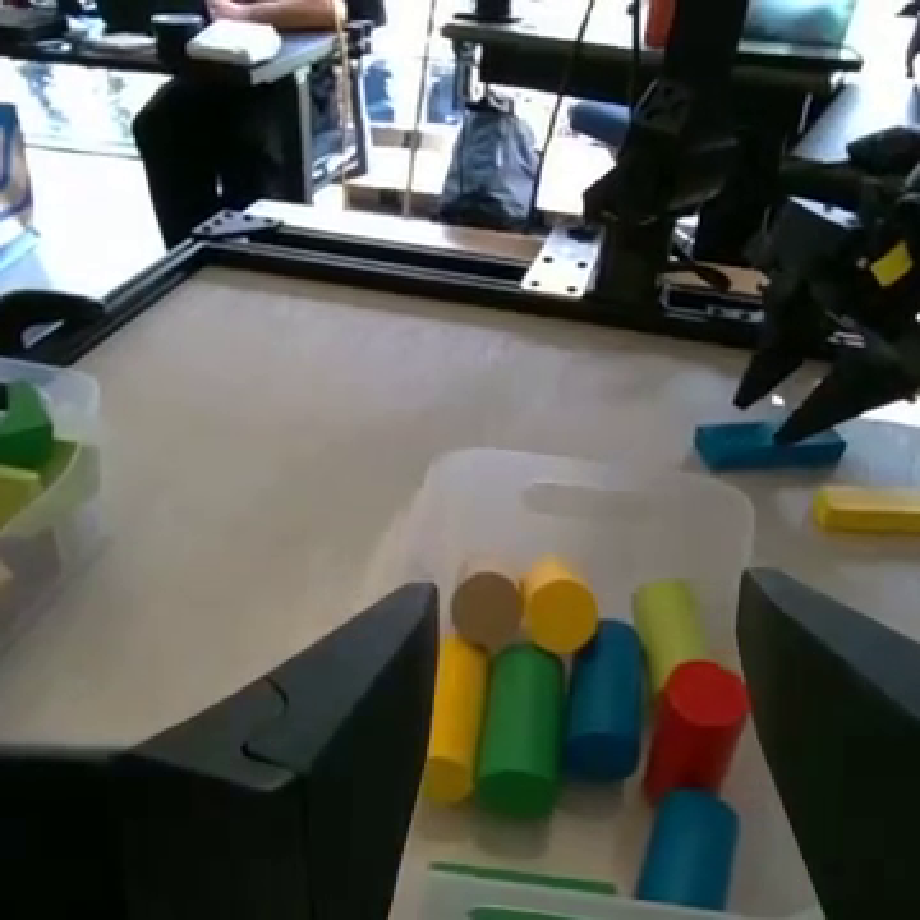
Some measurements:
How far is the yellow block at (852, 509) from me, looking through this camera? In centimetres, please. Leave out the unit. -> 46.2
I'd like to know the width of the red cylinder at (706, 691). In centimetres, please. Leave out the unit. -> 2.7
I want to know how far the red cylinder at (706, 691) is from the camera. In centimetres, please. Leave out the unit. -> 28.5
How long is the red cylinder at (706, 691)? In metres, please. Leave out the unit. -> 0.044
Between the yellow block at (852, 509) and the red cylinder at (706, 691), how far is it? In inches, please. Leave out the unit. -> 8.9
